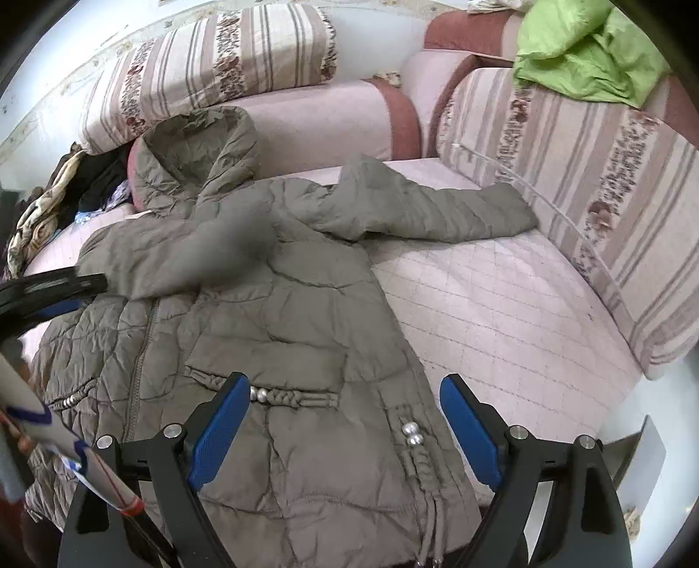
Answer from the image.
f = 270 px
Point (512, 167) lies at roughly 42.8 centimetres from the camera.
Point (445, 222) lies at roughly 38.0 centimetres from the camera.
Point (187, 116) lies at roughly 41.7 centimetres from the camera.
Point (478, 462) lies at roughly 6.6 centimetres from the camera.
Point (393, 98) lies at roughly 57.9 centimetres from the camera.
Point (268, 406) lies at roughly 19.4 centimetres from the camera.
